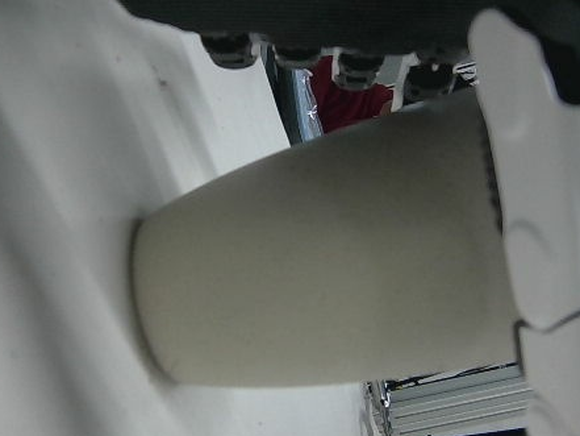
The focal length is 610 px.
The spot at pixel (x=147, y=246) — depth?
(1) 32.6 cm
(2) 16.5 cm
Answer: (2)
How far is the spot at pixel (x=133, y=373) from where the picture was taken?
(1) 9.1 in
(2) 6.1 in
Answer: (2)
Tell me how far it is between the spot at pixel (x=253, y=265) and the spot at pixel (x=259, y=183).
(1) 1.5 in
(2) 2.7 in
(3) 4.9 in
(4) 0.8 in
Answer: (4)
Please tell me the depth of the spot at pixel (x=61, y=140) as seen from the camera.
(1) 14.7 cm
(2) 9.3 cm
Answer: (1)
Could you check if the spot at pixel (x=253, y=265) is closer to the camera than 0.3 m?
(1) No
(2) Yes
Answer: (2)
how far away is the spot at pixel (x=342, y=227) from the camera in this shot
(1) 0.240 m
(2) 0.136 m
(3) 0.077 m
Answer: (2)
